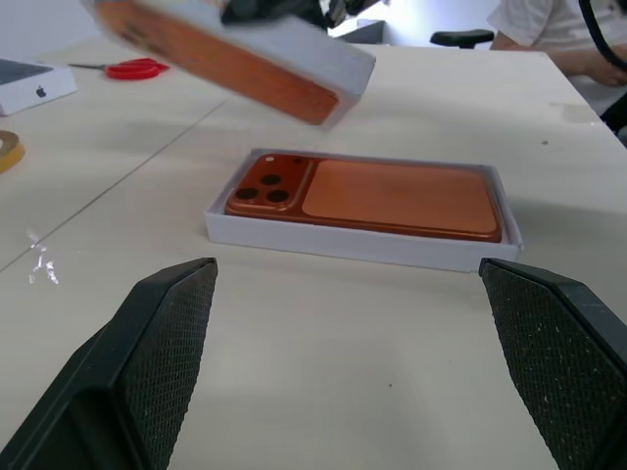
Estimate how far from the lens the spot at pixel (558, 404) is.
The depth is 7.0 cm.
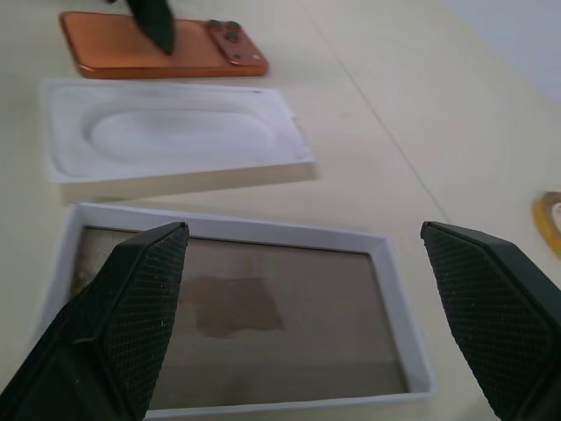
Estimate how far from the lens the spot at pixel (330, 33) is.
The depth is 44.6 cm.
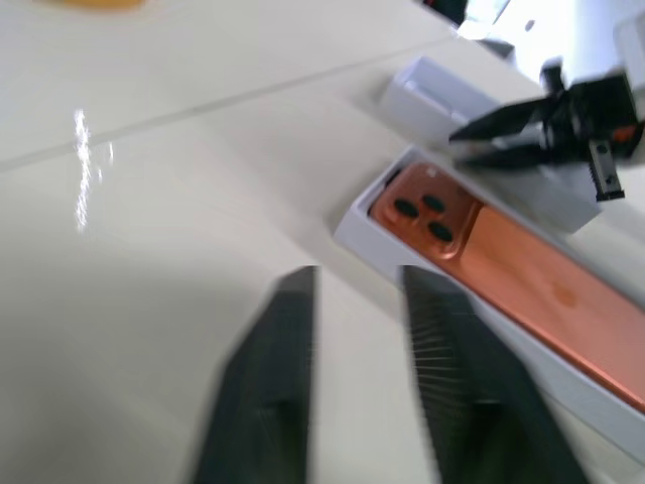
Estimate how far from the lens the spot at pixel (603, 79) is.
The depth is 23.6 cm.
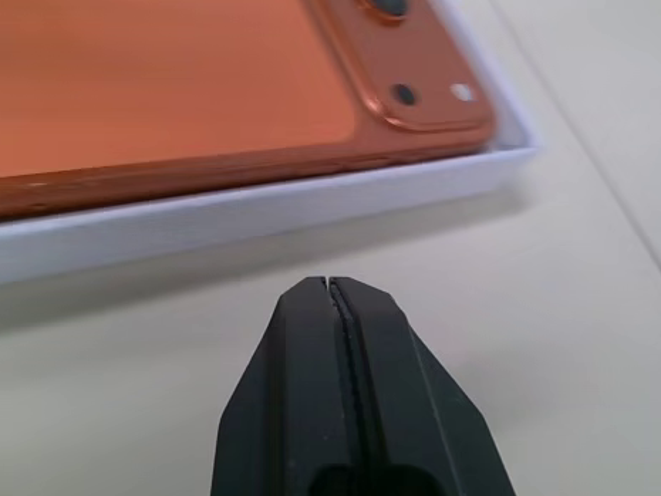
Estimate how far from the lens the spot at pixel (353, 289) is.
The depth is 8.7 cm.
